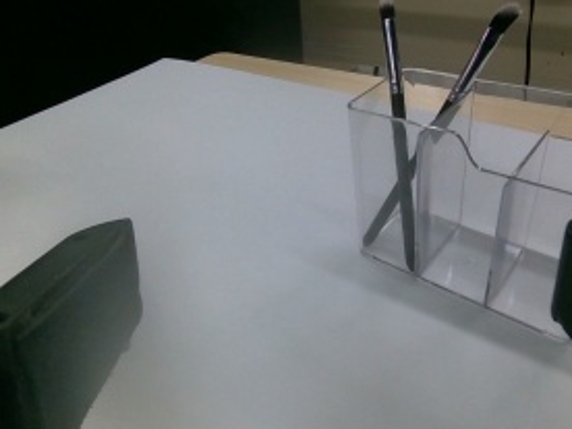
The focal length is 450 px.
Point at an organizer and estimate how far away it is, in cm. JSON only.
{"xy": [527, 160], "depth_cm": 20.7}
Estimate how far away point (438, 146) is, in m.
0.20
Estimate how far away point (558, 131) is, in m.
0.22
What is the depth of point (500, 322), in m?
0.23
